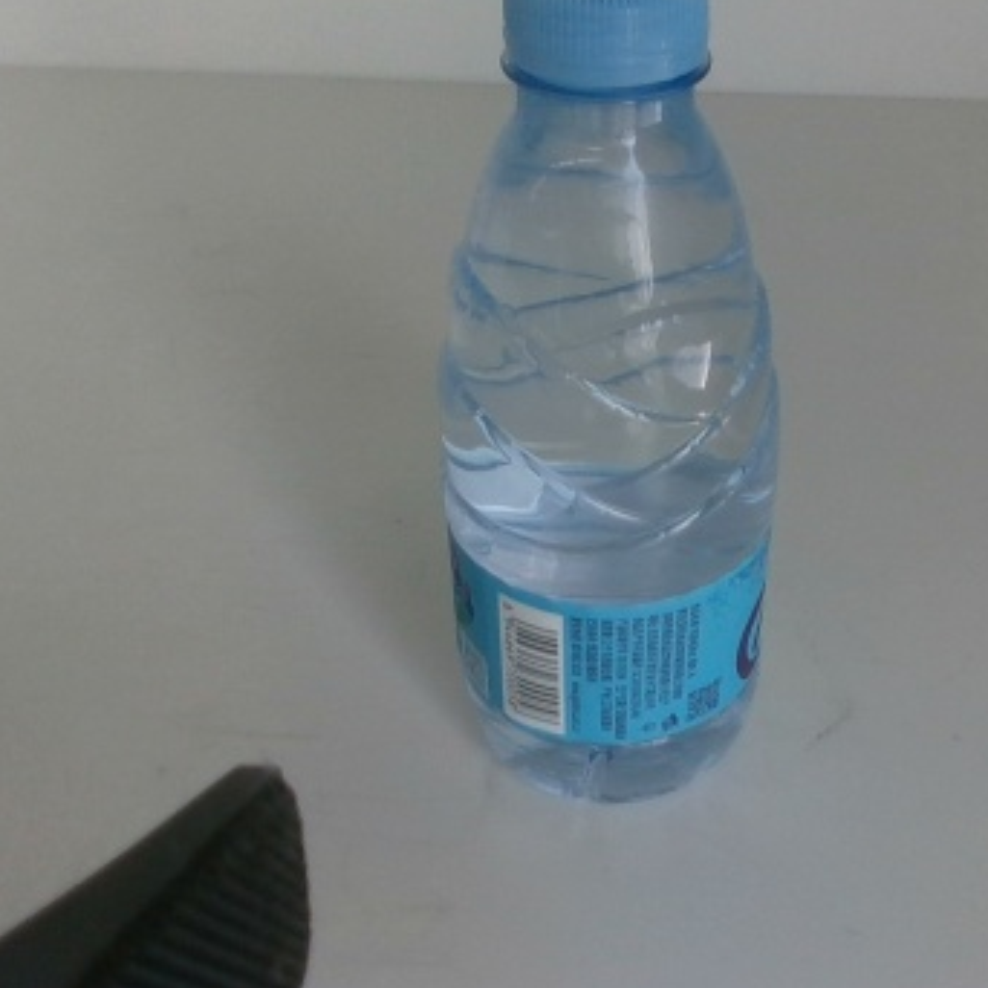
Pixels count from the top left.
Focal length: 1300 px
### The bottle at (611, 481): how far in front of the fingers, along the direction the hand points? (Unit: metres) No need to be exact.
The fingertips would come level with the bottle at (611, 481) after a forward move of 0.11 m.

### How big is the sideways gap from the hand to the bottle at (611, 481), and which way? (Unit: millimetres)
Seen from the wrist camera, the bottle at (611, 481) is offset from the fingertips by 12 mm to the left.

